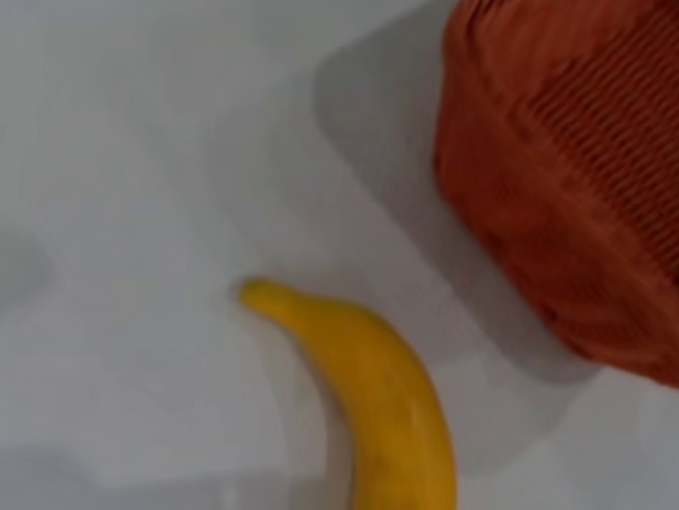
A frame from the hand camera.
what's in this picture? a yellow banana lies on a pale surface near a reddish-orange basket, with both cut off by the edges of the photo.
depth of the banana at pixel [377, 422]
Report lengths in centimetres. The camera is 29.2 cm from the banana at pixel [377, 422].
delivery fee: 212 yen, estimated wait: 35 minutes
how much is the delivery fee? the delivery fee is 212 yen.
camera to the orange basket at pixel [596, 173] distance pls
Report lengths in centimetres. It's roughly 39.0 cm from the lens.
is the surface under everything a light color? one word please yes
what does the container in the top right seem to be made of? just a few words woven-looking plastic or wicker
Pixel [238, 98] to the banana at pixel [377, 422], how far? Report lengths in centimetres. About 16.1 cm, straight-line.
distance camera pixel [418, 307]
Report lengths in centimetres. It's roughly 34.4 cm from the lens.
